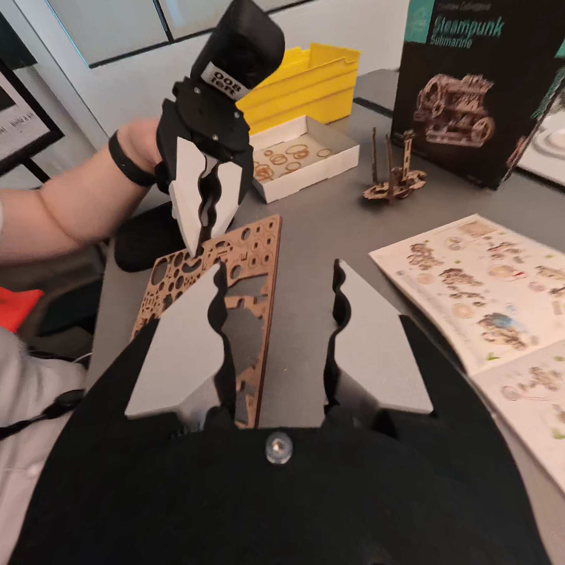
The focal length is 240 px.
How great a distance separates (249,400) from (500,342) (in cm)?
20.1

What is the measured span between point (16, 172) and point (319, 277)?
2773 mm

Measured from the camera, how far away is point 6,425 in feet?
0.776

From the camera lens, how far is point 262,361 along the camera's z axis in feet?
0.435

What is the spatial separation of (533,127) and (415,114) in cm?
15.4

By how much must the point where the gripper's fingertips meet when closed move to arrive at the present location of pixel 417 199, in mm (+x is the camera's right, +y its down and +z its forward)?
(185, -100, 169)

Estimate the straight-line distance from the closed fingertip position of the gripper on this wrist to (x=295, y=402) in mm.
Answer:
124

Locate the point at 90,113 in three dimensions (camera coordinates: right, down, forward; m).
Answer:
(-1.668, -1.469, 2.059)

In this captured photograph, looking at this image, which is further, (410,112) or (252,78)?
(410,112)

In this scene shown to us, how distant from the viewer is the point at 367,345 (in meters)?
0.079

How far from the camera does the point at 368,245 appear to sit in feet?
0.947

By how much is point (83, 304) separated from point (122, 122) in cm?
255.2

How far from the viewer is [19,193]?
0.327 m

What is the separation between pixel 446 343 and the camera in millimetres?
206

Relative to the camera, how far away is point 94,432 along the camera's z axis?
0.056 m

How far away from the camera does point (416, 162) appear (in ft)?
1.223

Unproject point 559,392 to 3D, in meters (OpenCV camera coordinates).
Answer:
(0.197, 0.079, 0.169)

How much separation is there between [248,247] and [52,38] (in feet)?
9.497

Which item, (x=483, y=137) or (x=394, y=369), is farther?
(x=483, y=137)

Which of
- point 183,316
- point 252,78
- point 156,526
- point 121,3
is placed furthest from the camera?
point 121,3

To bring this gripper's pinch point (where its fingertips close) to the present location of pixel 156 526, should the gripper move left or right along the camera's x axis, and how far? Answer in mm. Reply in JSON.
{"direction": "left", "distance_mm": 20}

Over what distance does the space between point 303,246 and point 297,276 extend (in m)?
0.050

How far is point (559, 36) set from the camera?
199 millimetres

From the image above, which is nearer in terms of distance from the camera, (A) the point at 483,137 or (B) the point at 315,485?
(B) the point at 315,485

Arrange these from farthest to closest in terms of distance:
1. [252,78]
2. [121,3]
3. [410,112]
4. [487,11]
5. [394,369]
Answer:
[121,3], [410,112], [487,11], [252,78], [394,369]

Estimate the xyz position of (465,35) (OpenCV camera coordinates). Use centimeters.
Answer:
(19.7, -26.7, 25.5)

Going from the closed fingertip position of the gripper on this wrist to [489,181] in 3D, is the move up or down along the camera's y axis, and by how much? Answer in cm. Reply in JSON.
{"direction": "up", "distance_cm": 11.5}
